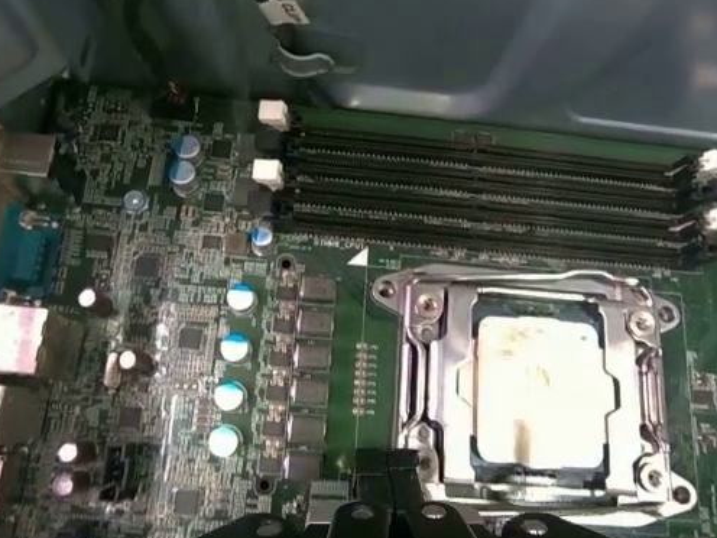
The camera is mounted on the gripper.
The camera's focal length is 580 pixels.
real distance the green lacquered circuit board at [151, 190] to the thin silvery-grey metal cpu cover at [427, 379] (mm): 105
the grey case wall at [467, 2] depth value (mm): 151
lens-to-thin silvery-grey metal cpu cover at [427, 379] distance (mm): 173
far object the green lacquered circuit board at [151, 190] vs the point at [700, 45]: green lacquered circuit board at [151, 190]
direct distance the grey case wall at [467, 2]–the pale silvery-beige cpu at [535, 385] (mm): 111
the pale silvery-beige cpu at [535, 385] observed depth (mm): 173
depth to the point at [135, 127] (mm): 187
